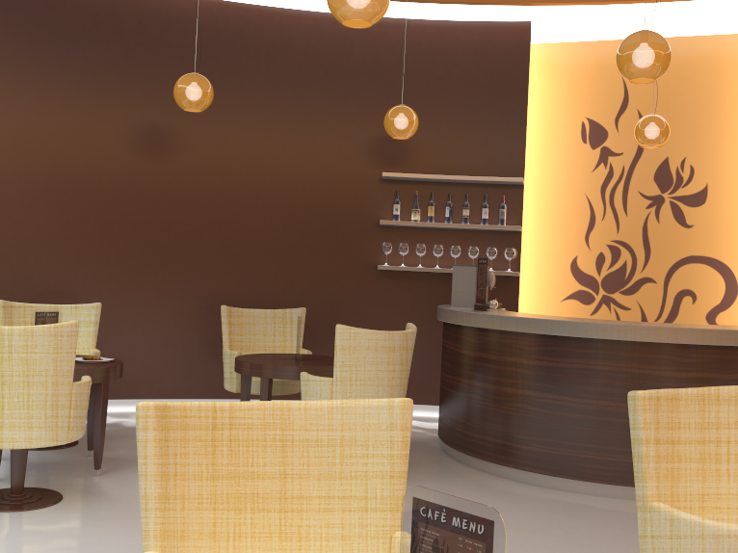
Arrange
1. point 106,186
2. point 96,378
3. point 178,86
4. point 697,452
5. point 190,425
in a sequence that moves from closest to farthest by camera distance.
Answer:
point 190,425 → point 697,452 → point 96,378 → point 178,86 → point 106,186

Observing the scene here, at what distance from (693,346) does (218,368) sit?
4.34m

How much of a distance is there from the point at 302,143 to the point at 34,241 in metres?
2.54

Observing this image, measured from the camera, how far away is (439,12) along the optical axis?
8.16 metres

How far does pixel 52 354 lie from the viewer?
447 cm

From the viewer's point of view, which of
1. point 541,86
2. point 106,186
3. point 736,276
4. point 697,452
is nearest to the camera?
point 697,452

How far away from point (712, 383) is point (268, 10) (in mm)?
5190

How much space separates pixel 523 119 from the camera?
8.06 meters

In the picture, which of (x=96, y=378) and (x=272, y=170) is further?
(x=272, y=170)

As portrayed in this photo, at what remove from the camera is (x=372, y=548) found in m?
2.28

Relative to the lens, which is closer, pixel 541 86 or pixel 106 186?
pixel 106 186

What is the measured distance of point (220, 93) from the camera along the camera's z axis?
7.91 meters

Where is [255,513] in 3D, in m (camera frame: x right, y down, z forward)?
(-0.30, 0.63, 2.30)

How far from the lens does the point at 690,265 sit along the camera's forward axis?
8.24 m

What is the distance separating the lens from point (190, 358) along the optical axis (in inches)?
310

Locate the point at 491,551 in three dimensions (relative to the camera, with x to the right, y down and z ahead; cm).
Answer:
(18, 41, 127)

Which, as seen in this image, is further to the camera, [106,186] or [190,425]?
[106,186]

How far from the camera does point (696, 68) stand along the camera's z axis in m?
8.23

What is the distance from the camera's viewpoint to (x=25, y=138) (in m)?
7.32

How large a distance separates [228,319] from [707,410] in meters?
4.62

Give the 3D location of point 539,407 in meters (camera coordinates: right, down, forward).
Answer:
(1.11, 0.85, 5.59)

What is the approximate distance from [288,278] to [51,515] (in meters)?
3.89

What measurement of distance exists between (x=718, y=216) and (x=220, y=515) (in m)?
7.09
